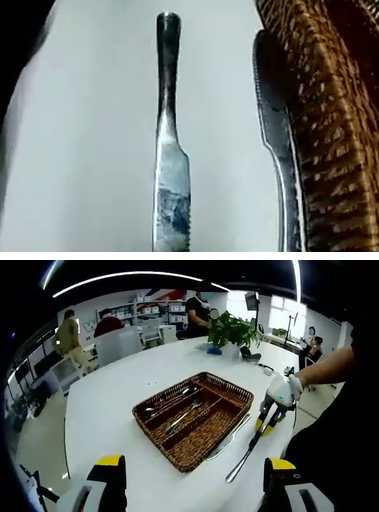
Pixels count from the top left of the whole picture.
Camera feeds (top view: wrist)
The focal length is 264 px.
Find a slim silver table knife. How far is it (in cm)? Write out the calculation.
Position in the image: (170, 166)
Endpoints: (154, 180), (190, 179)
Apparent size = sqrt((190 - 154)**2 + (180 - 179)**2) = 36 px
Physical size ~ 1.9 cm
Depth = focal length * physical size / apparent size = 264 * 1.9 / 36 = 13.9 cm
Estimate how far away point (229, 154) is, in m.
0.15
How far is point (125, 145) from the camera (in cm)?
15.3
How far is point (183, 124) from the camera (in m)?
0.16
